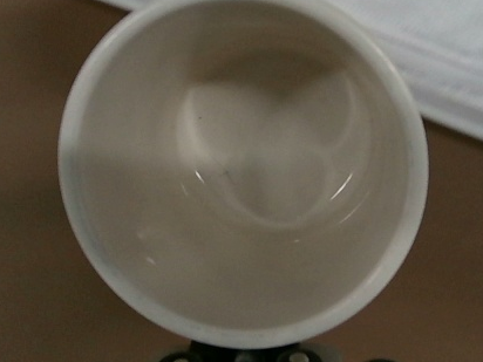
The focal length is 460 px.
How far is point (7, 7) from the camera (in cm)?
30.3
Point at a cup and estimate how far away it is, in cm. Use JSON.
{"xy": [243, 141], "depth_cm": 19.8}
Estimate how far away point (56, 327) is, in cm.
33.0
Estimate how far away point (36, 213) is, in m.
0.32
